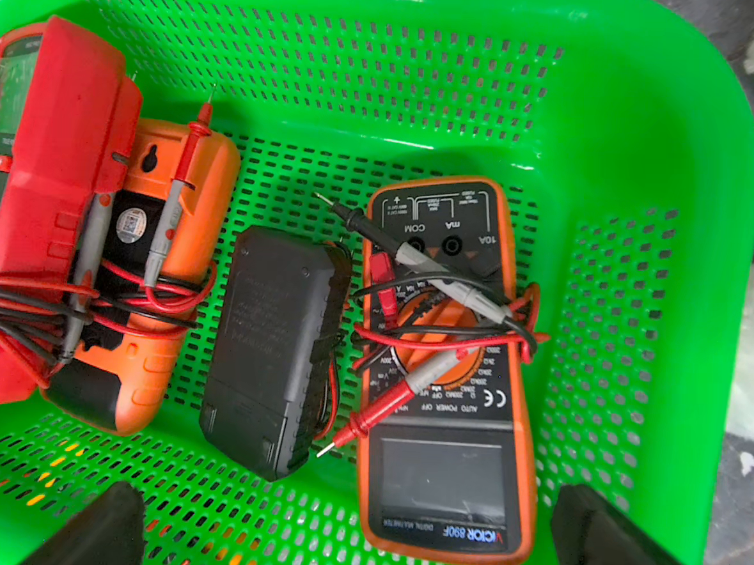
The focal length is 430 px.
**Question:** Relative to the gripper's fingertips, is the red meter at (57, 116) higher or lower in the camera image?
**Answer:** Higher

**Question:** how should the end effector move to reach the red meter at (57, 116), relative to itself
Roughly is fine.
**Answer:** Left by 139 mm, up by 54 mm, forward by 139 mm

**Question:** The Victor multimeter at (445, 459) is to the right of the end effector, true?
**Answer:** Yes

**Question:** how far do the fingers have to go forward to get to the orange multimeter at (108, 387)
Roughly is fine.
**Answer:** 113 mm

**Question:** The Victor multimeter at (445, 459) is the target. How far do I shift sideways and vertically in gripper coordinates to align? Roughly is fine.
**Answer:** Right by 39 mm, down by 79 mm

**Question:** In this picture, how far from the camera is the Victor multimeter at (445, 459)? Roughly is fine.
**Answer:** 199 mm

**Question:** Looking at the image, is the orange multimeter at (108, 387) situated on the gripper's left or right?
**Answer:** Left

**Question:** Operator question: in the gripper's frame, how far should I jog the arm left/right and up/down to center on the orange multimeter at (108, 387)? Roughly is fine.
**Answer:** Left by 135 mm, down by 74 mm

